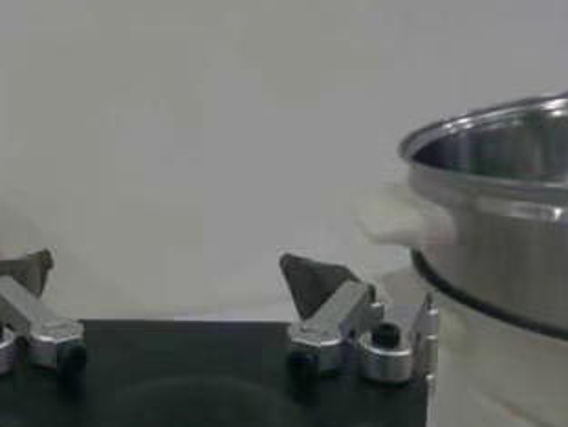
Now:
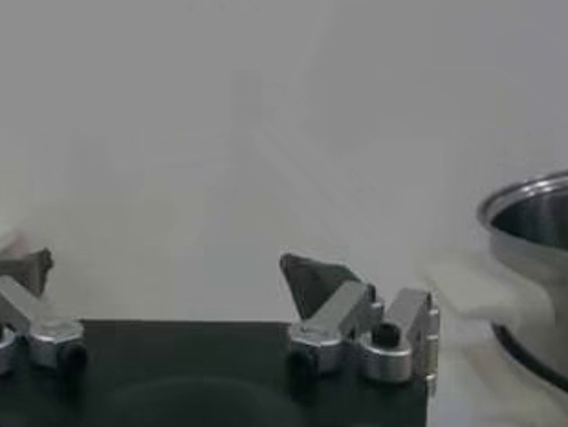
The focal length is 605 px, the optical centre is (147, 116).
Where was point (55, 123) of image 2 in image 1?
[2, 78]
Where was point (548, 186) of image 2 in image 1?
[469, 122]
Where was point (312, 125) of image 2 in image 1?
[256, 74]
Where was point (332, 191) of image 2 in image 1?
[276, 138]
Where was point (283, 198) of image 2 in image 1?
[229, 147]
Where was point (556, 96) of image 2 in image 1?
[489, 40]
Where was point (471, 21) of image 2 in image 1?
out of view
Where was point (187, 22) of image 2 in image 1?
out of view
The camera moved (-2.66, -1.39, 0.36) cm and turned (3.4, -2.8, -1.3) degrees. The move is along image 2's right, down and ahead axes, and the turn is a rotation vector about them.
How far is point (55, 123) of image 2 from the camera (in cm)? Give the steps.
In image 1: (2, 78)
Lens distortion: small
With the camera's turn undone = (2, 78) rotated by (-3.4, 2.8, 1.3) degrees = (34, 111)
Disparity in x = 34 - 55 = -21 px
Pixels from centre = 34 - 147 = -113 px
Depth = (focal length * move right - pixels from centre * move ahead) / disparity = (605 * (-2.66) - (-113) * 0.36) / (-21) = (-1609.3 - (-40.68)) / (-21) = -1568.62 / (-21) = 74.7 cm
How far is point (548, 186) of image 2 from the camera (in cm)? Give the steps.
In image 1: (469, 122)
Lens distortion: small
With the camera's turn undone = (469, 122) rotated by (-3.4, 2.8, 1.3) degrees = (508, 167)
Disparity in x = 508 - 548 = -40 px
Pixels from centre = 508 - 147 = 361 px
Depth = (focal length * move right - pixels from centre * move ahead) / disparity = (605 * (-2.66) - 361 * 0.36) / (-40) = (-1609.3 - 129.96) / (-40) = -1739.26 / (-40) = 43.5 cm
